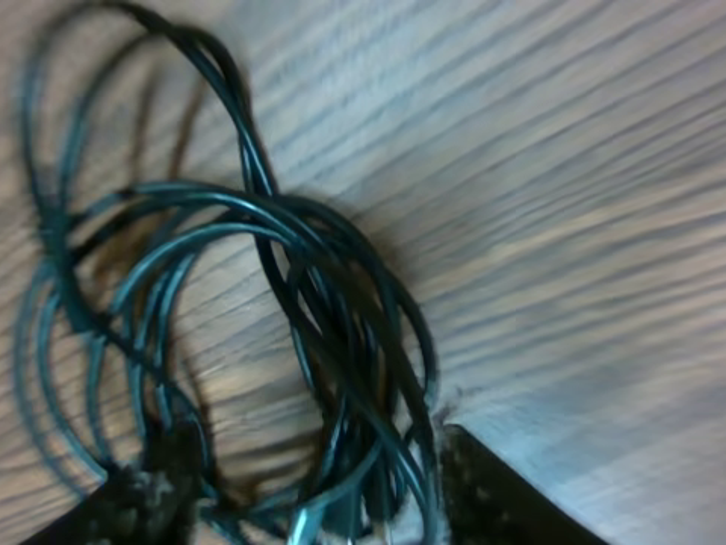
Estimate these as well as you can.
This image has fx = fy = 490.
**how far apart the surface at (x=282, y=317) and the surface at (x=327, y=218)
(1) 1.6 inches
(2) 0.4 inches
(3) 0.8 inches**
(1)

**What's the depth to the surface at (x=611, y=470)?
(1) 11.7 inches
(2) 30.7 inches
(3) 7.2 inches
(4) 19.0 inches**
(3)

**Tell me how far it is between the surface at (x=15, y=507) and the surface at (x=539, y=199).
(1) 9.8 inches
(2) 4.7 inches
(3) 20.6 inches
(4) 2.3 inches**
(1)

